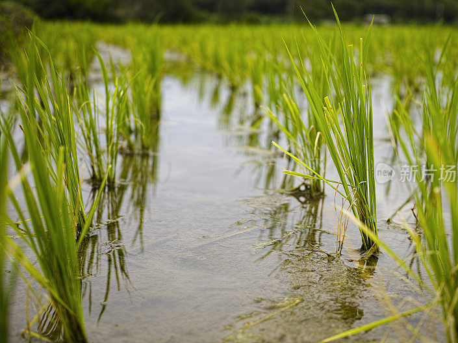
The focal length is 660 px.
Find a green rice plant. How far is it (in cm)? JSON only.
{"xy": [345, 127], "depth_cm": 105.6}
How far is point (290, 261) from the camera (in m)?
1.094
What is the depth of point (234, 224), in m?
1.230
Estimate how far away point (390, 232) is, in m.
1.203
